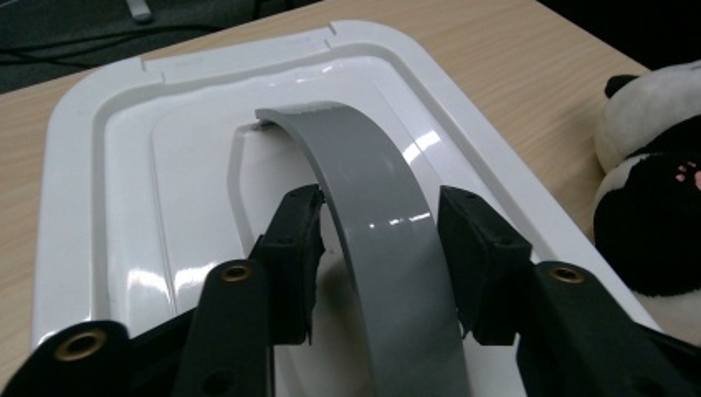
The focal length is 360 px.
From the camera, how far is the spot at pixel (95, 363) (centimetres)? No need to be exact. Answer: 5 centimetres.
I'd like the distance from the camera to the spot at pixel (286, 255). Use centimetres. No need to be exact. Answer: 7 centimetres.
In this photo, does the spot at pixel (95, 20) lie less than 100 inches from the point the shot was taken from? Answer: Yes.
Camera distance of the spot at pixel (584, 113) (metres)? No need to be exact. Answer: 0.36 metres.
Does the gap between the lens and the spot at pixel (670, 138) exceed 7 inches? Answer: Yes.
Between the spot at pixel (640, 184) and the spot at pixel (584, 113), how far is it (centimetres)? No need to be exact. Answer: 21 centimetres.
